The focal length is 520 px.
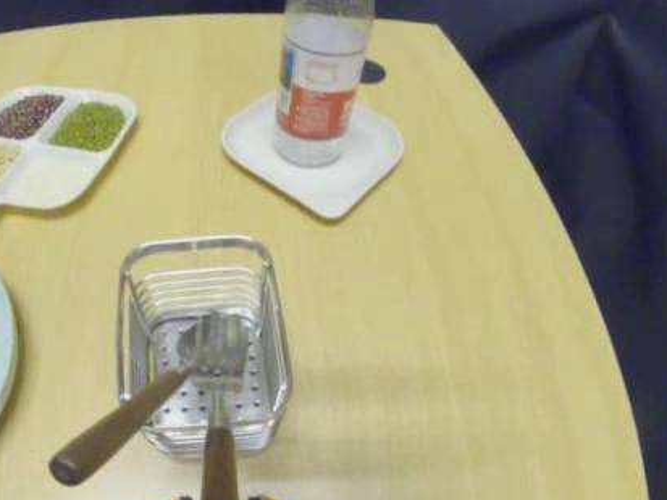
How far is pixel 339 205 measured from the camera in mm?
389

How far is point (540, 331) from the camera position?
35.1 cm

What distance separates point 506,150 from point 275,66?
257mm

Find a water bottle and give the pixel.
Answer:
(323, 52)

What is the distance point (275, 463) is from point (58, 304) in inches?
7.42

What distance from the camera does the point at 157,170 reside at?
405mm

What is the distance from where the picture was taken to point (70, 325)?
307mm

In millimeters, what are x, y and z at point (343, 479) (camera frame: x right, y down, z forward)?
(10, 149, 269)

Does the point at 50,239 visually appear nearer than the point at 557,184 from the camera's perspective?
Yes

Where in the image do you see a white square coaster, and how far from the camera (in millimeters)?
[369, 165], 425 millimeters

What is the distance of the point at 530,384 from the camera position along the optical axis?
12.75 inches

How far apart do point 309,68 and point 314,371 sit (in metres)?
0.226

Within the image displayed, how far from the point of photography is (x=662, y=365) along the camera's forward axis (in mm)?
714

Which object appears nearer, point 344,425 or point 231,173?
point 344,425

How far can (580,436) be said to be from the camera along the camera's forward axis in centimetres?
30.5

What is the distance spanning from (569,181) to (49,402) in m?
0.919

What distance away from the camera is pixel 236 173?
0.413 metres

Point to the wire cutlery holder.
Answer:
(275, 326)

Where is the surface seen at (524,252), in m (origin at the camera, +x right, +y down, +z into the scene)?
(0.152, 0.000, 0.393)

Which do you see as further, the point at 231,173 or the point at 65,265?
the point at 231,173
